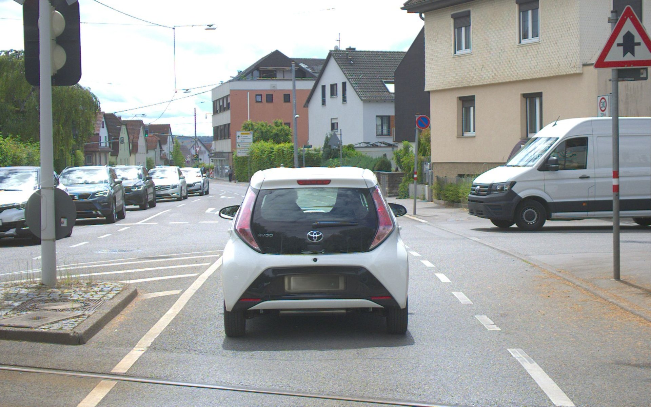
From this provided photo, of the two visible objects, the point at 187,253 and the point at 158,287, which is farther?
the point at 187,253

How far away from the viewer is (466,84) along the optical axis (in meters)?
39.5

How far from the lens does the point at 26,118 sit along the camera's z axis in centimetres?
5523

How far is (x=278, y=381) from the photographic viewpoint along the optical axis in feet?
27.2

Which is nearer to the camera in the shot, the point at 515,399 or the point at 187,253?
the point at 515,399

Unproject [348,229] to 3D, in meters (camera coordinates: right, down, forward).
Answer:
(0.21, 0.25, 9.52)

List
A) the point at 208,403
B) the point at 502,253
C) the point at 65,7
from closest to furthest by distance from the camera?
the point at 208,403
the point at 65,7
the point at 502,253

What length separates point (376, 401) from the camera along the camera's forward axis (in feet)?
25.2

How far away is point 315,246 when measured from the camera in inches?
373

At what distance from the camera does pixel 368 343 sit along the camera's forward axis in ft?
32.5

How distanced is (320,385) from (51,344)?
2.76 meters

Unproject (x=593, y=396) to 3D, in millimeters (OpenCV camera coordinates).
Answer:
(1791, 1302, 7706)

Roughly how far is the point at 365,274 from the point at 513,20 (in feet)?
94.2

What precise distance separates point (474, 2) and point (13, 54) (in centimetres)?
3438

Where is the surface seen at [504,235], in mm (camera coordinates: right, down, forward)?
(3899, 779, 24965)

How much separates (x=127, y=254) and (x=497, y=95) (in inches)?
809

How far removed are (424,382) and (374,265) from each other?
154cm

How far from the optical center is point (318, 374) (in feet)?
28.2

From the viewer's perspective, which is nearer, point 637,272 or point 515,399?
point 515,399

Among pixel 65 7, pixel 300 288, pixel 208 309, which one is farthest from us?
pixel 65 7

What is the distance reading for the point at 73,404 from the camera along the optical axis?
25.0 feet

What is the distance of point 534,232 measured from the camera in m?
25.5

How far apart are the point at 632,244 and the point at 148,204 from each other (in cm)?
2314
